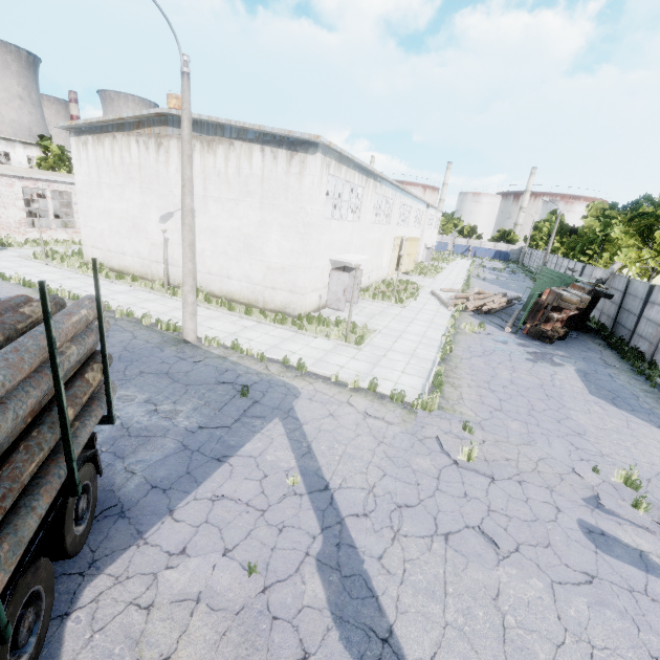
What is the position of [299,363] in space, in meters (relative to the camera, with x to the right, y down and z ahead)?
(-1.04, 1.11, 11.31)

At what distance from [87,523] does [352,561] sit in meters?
4.17

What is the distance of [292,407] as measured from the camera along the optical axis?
936 cm

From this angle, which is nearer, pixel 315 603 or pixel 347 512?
pixel 315 603

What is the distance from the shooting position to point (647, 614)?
511cm

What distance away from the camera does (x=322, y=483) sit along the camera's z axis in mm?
6831

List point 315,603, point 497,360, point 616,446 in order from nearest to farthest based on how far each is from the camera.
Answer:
point 315,603, point 616,446, point 497,360

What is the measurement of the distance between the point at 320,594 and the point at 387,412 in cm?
536

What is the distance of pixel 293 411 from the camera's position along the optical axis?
9172 millimetres

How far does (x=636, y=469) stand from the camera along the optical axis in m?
8.51

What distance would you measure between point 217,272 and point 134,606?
15777 millimetres

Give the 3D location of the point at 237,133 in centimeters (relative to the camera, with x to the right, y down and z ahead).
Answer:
(-432, -917, 1572)

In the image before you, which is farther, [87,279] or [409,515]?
[87,279]

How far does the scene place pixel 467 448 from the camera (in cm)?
803

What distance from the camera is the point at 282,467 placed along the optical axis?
280 inches

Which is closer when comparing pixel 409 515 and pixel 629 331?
pixel 409 515

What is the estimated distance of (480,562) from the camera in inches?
221

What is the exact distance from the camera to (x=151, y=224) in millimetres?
19261

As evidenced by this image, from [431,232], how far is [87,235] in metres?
45.0

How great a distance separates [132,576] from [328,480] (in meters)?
3.54

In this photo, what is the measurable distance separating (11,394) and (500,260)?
8251 cm

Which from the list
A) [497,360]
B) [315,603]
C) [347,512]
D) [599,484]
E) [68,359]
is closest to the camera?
[68,359]

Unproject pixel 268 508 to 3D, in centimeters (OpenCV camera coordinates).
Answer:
(-111, 326, 611)
